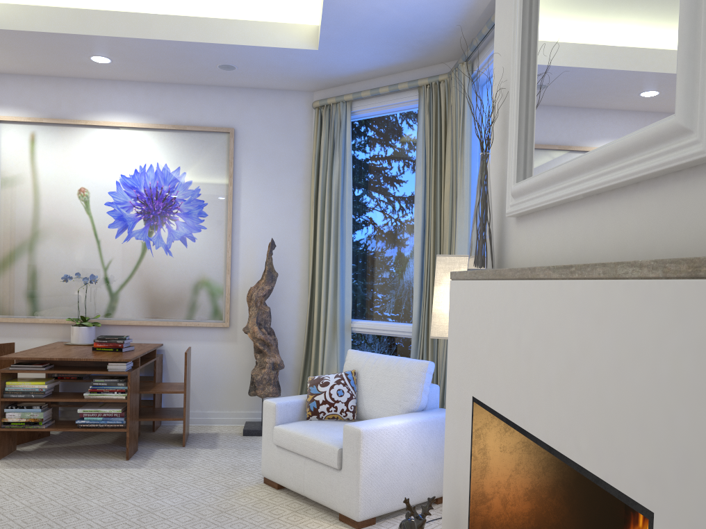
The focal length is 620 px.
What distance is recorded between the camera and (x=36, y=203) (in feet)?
14.5

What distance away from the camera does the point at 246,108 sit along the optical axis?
15.1 feet

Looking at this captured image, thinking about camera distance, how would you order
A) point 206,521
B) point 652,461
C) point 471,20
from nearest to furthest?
point 652,461 < point 206,521 < point 471,20

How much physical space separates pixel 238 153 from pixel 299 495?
2.57 m

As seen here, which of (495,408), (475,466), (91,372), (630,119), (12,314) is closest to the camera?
(630,119)

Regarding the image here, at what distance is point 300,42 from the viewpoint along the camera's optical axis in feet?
12.5

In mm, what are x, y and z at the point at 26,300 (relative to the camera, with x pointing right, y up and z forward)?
(-2340, -263, 4406)

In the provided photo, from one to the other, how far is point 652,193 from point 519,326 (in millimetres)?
431

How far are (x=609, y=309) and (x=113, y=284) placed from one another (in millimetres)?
4089

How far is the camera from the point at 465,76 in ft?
11.7

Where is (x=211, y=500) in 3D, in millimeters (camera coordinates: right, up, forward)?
(-692, -1157, 2953)

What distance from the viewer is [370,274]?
4.36 meters

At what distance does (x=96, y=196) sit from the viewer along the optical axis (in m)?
4.47

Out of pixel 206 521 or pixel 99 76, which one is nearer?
pixel 206 521

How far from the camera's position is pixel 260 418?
454 centimetres

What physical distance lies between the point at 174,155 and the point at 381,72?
1612mm

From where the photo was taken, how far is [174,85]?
4557 mm

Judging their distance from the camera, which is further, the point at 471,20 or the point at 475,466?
the point at 471,20

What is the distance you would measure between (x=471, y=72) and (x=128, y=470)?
2.96 metres

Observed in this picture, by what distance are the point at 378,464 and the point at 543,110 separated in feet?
5.80

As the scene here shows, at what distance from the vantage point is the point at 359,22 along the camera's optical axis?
3.41 m

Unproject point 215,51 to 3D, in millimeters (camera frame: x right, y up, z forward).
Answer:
(-853, 1322, 3902)

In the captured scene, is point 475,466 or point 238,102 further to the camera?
point 238,102
